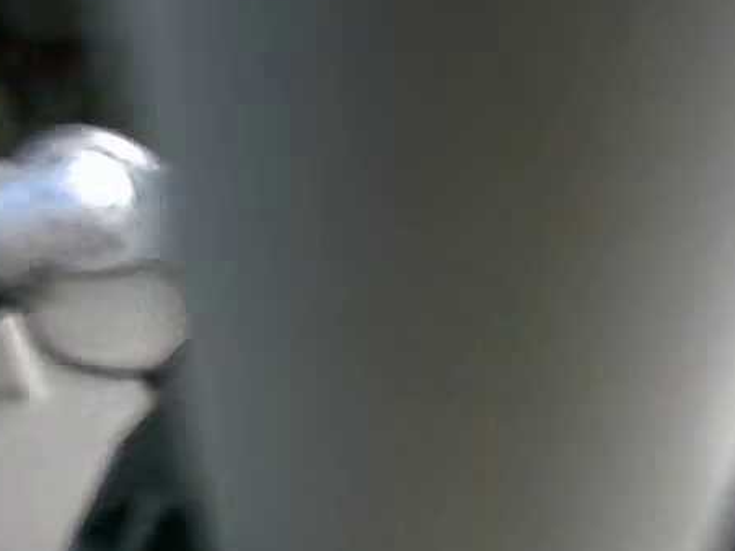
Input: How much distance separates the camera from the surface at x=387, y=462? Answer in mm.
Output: 63mm
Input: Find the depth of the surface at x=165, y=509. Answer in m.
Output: 0.066m
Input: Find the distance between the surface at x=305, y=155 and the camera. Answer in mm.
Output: 52mm
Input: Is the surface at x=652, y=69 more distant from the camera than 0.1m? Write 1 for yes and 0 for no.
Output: 0
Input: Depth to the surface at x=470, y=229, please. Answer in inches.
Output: 2.0in
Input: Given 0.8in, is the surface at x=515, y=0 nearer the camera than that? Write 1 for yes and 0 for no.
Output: 0
